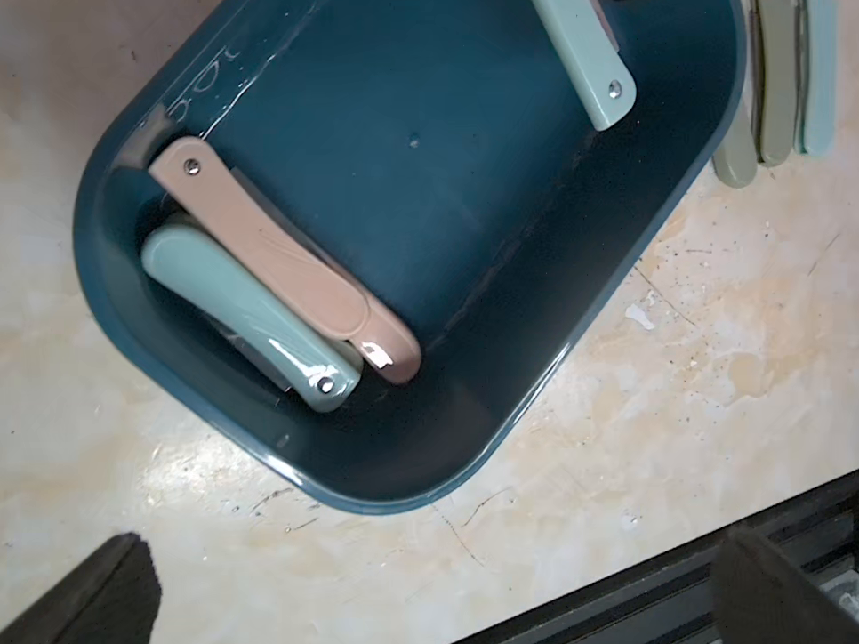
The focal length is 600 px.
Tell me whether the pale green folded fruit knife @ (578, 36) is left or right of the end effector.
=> Right, no doubt.
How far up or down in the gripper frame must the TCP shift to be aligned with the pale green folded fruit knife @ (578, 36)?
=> The gripper should go 5.1 cm up.
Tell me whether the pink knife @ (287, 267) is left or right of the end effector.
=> Left, no doubt.
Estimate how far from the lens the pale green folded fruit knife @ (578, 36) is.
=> 22.5 cm from the camera.
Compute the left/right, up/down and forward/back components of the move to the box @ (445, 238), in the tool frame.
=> Using the gripper's own axes, the move from the fingertips to the box @ (445, 238) is 1.0 cm right, 3.3 cm down and 17.9 cm forward.
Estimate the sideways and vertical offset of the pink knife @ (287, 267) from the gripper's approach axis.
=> It's 5.1 cm left and 2.2 cm down in the gripper's frame.
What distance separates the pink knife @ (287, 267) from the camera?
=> 22.5 cm from the camera.
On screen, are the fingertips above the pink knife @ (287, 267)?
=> No.
